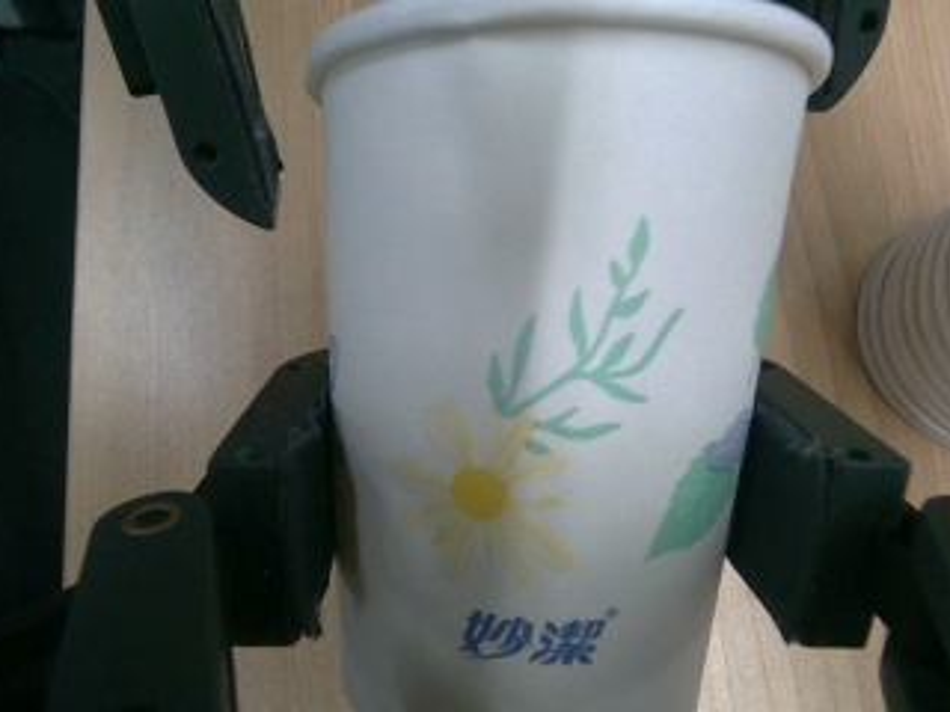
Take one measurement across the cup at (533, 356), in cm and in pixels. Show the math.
Physical size ≈ 5.0 cm
Endpoints: (333, 356), (758, 356)
Size in the image = 758 − 333 = 425 px
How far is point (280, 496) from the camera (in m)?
0.07
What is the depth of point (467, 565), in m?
0.07
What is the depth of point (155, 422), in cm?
18.2
